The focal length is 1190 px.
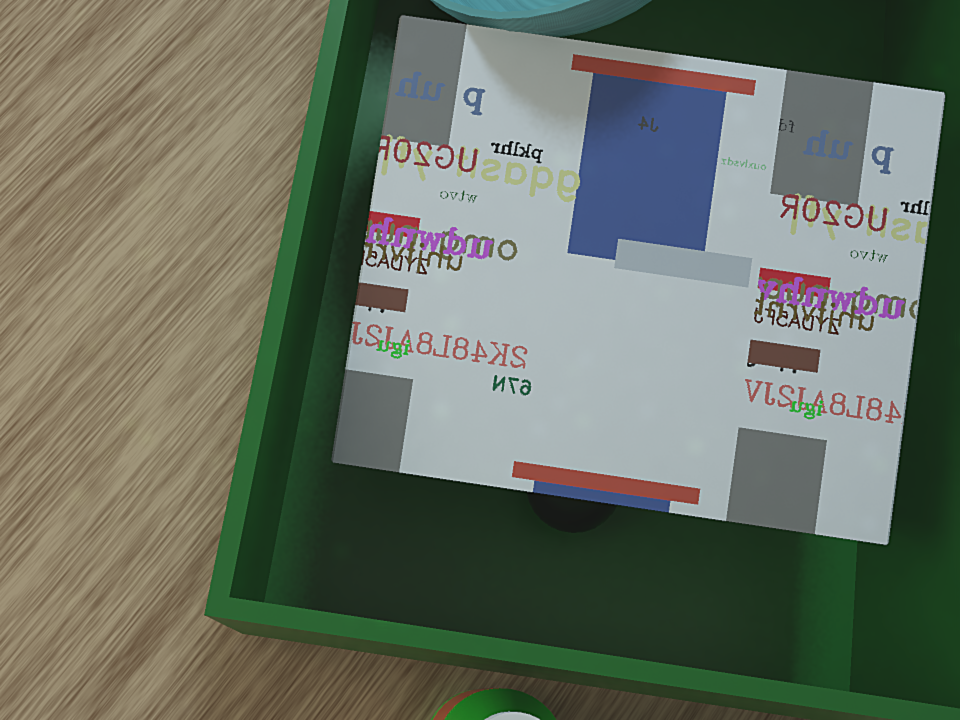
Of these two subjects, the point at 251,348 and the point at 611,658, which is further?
the point at 251,348

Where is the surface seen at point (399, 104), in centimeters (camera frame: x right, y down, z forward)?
(-2.9, -9.1, 42.5)

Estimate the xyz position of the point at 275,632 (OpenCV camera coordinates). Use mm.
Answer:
(-73, 97, 421)

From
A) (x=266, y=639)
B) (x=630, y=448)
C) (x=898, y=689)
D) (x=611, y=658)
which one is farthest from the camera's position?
(x=266, y=639)

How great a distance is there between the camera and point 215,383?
0.512m

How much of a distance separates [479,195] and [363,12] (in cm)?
12.5

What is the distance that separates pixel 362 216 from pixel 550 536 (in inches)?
6.51

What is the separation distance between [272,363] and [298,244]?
43mm

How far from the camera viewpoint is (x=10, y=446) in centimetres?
49.7

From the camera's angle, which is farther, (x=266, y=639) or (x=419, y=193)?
(x=266, y=639)

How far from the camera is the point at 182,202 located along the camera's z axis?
0.533 metres

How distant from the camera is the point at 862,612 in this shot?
0.498 metres

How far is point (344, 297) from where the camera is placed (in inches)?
20.65

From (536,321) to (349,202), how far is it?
6.00 inches

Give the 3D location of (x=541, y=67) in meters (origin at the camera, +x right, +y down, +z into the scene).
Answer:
(0.022, -0.105, 0.425)

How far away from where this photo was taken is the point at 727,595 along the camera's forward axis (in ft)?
1.655

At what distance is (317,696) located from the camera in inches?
18.94

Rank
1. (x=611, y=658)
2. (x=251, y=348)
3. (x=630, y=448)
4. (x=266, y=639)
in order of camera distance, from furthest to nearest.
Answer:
(x=251, y=348) > (x=266, y=639) > (x=630, y=448) > (x=611, y=658)

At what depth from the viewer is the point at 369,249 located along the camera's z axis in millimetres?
422

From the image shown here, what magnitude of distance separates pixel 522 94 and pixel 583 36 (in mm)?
162

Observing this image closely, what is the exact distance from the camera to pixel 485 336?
0.420m

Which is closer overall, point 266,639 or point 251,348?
point 266,639

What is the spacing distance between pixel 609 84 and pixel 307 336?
0.521 feet
